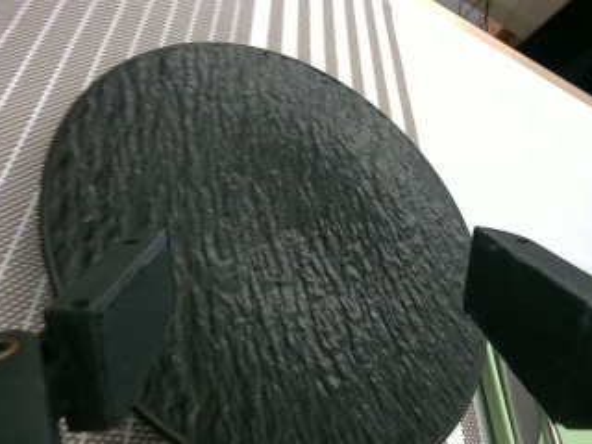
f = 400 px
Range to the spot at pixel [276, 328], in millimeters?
Looks like 158 millimeters.

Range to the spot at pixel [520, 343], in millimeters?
Looks like 81 millimeters.

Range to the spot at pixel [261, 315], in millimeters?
Looks like 158 millimeters.

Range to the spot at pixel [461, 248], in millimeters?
Looks like 223 millimeters.

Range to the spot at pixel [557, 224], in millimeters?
Looks like 342 millimeters.

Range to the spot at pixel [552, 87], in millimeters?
Looks like 520 millimeters.

